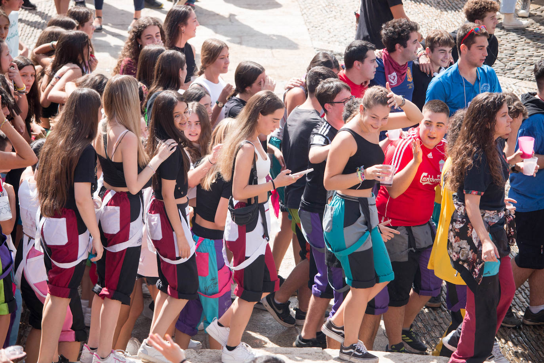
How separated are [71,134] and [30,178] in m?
1.10

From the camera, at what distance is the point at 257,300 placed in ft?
23.3

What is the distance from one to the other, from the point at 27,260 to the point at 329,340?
86.8 inches

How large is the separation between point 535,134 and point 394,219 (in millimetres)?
1555

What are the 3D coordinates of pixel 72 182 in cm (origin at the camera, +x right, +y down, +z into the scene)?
(-118, 0, 655)

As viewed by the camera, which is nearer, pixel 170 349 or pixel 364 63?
pixel 170 349

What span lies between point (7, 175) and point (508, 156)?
3897 mm

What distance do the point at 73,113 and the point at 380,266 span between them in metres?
2.19

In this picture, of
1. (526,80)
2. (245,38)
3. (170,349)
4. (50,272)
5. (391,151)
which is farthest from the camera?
(245,38)

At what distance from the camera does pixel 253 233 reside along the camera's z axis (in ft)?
23.4

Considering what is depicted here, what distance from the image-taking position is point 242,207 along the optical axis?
281 inches

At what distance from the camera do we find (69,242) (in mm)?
6664

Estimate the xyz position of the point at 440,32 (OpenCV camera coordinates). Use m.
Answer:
(1.64, -1.45, 10.77)

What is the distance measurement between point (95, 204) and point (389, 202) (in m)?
2.31

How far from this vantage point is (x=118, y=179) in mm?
6898

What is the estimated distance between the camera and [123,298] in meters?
6.95

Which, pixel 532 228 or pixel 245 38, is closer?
pixel 532 228

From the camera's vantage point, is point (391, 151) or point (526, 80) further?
point (526, 80)

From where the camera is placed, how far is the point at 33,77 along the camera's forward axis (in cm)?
993

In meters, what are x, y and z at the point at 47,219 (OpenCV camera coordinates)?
(-1.34, 0.23, 6.64)

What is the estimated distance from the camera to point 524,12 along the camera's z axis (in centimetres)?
2187

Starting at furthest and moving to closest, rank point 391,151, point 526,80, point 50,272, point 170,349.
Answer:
point 526,80 > point 391,151 > point 50,272 > point 170,349

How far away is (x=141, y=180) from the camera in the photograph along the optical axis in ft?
22.1
